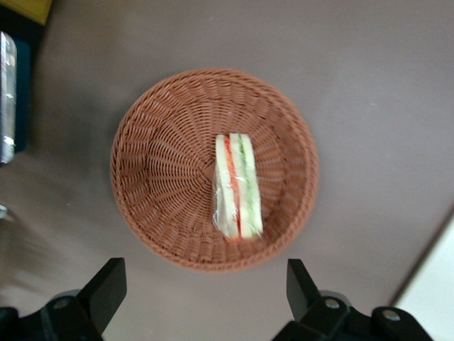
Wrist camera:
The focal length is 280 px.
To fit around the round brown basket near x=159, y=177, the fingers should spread 291 millimetres.
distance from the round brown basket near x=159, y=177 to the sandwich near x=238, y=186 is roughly 149 millimetres
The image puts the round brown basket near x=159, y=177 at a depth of 433 millimetres.
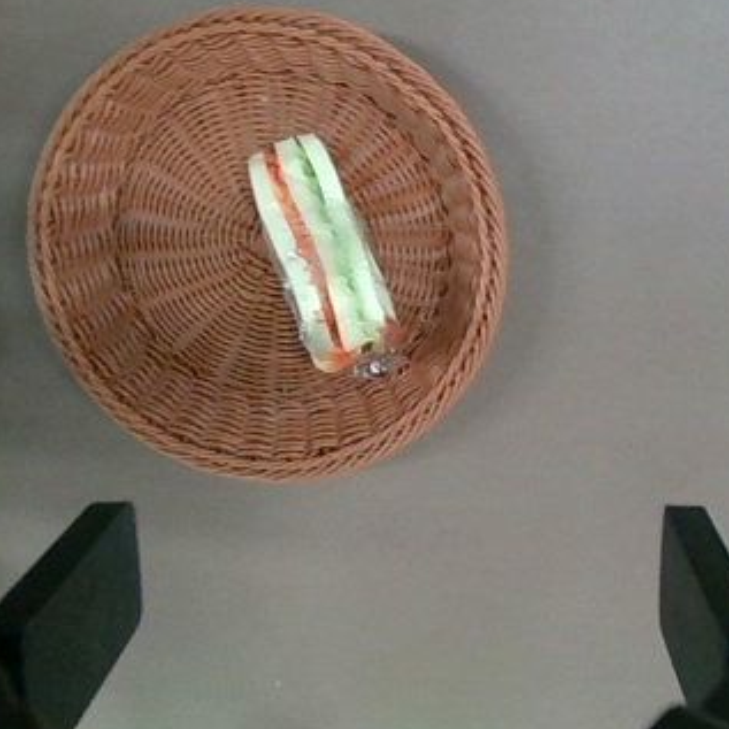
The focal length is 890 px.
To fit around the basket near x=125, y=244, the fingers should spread 290 millimetres.
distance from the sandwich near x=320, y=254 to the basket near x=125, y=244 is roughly 164 millimetres
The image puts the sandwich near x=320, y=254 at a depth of 498 millimetres.
